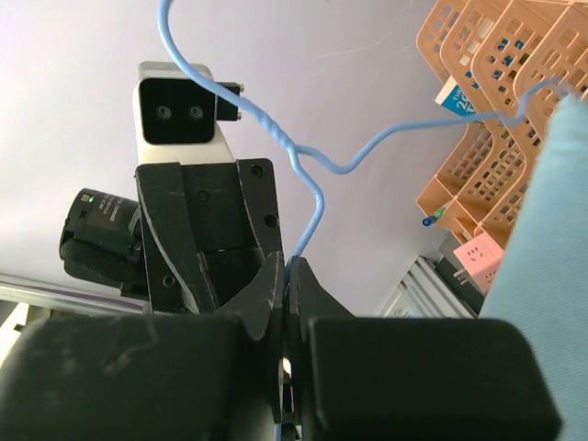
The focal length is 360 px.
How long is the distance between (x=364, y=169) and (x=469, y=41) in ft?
0.857

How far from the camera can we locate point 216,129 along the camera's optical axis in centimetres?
22.9

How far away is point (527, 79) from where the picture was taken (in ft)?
1.150

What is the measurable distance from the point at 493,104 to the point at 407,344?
50.0 cm

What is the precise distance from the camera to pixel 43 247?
61.7cm

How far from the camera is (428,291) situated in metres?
0.737

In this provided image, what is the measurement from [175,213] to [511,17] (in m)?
0.424

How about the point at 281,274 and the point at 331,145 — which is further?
the point at 331,145

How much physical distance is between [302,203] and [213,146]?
1.499 ft

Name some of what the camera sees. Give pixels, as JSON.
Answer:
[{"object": "hanger", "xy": [319, 203]}]

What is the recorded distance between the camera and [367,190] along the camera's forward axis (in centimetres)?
68.8

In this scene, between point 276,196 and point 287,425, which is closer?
point 287,425

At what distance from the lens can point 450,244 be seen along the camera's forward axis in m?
0.733

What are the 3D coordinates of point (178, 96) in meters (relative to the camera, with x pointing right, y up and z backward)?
(-0.066, 0.070, -0.202)

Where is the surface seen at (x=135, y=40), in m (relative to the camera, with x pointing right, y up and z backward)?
(-0.223, 0.250, -0.497)

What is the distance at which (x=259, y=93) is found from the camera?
56.5 cm

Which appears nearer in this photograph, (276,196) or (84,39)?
(276,196)

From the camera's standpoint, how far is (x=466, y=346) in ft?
0.108
